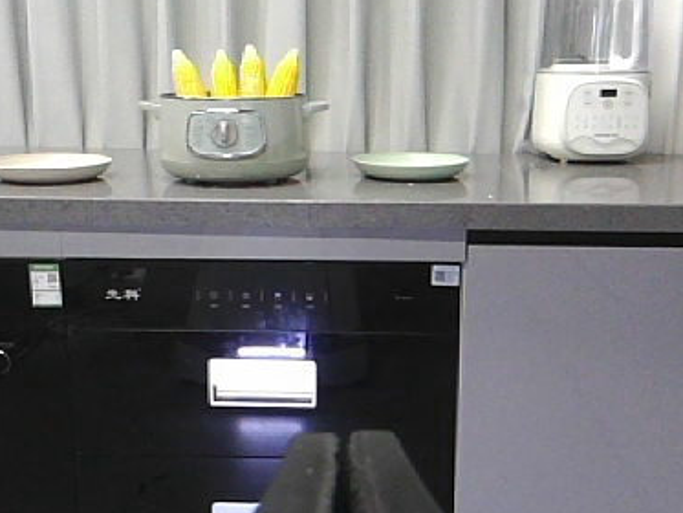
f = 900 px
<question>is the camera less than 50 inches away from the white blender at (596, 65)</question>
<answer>nope</answer>
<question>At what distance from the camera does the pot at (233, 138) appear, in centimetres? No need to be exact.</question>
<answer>137 centimetres</answer>
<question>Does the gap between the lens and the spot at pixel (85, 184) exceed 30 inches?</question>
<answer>yep</answer>
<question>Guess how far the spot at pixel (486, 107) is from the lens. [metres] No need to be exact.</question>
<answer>1.87 metres</answer>
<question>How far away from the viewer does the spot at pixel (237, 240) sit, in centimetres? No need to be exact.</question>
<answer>132 centimetres</answer>
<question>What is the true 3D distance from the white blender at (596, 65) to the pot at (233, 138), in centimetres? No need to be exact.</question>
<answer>73 centimetres</answer>
